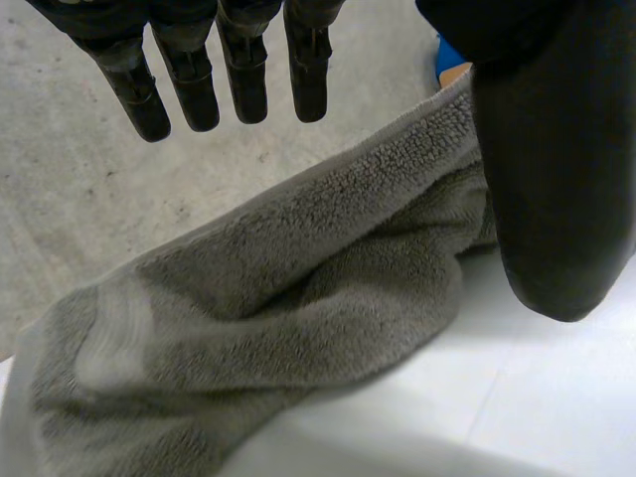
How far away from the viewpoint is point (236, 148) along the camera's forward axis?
2.376 feet

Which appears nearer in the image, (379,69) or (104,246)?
(104,246)

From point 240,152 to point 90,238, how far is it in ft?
0.996

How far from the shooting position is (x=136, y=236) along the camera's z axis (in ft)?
1.932

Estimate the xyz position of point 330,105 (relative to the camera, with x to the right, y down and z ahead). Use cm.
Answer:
(2.7, -32.0, 91.5)

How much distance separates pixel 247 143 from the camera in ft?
2.445

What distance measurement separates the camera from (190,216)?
2.139 feet

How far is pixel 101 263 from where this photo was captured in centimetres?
55.2

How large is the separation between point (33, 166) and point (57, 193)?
4.2cm

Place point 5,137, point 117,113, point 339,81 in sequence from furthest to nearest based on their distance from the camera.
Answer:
point 339,81 > point 117,113 > point 5,137

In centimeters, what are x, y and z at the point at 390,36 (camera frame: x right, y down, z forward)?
(19.6, -56.9, 107.2)

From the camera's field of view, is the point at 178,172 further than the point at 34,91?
Yes

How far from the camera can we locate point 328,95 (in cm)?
91.3

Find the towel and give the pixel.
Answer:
(297,298)

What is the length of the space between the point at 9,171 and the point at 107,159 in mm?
118

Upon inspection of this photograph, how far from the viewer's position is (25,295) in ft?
1.601

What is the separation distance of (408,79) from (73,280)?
0.996 m

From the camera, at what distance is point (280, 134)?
2.637 ft
